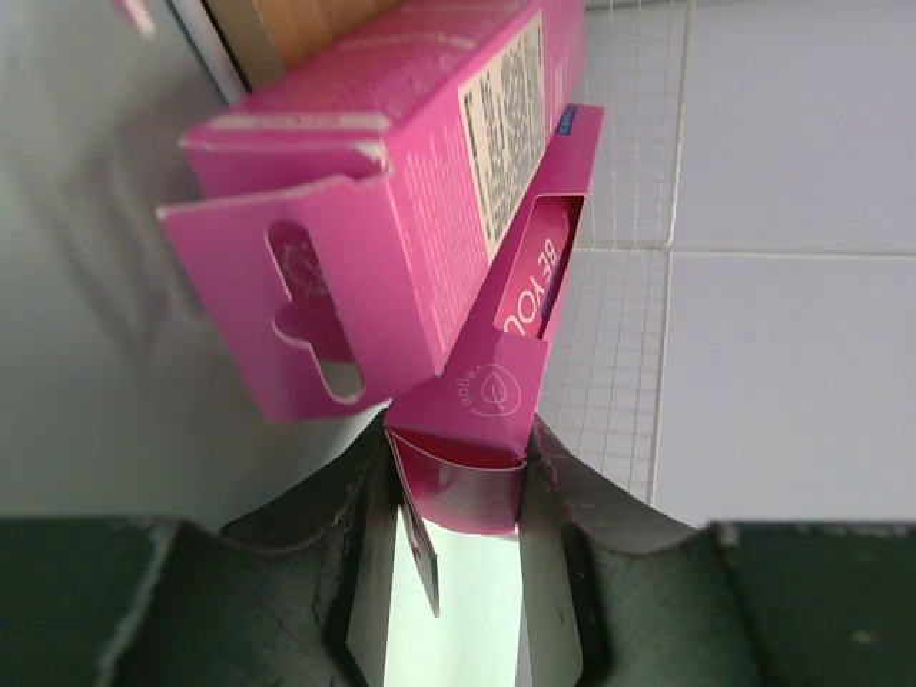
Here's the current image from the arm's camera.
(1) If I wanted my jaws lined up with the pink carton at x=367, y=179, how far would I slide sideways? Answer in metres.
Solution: 0.009m to the left
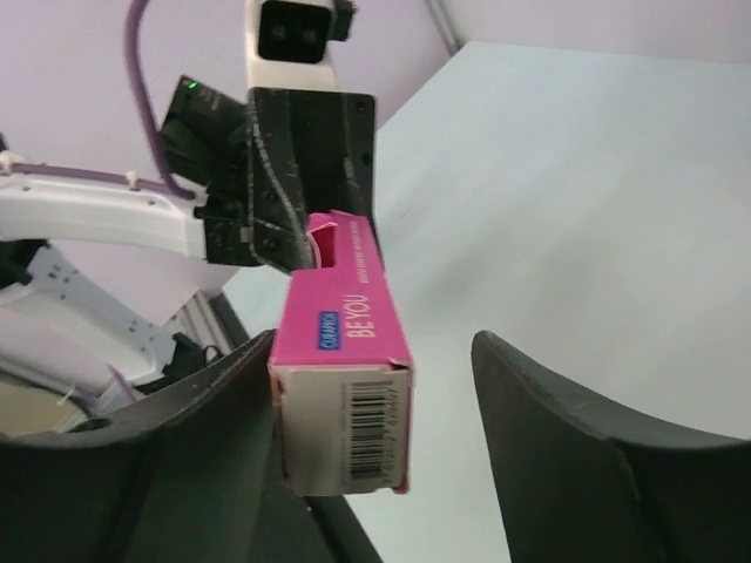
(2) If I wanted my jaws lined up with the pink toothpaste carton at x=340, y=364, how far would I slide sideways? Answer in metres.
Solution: 0.008m to the left
